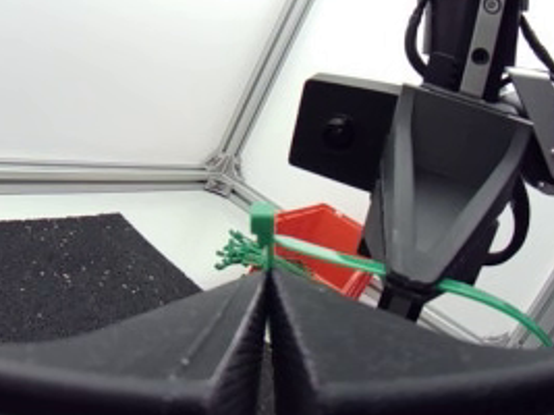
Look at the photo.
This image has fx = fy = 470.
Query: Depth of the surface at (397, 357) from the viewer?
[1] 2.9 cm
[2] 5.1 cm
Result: 2
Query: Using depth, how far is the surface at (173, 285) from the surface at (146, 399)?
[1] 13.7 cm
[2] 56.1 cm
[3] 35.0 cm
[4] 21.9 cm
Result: 2
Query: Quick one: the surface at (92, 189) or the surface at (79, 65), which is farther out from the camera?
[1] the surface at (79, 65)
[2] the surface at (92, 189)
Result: 2
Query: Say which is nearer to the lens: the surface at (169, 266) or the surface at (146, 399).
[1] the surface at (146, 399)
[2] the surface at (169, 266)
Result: 1
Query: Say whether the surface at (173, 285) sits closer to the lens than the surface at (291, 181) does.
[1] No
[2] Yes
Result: 2
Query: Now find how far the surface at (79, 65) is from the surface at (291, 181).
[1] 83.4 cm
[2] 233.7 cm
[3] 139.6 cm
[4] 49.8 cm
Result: 4
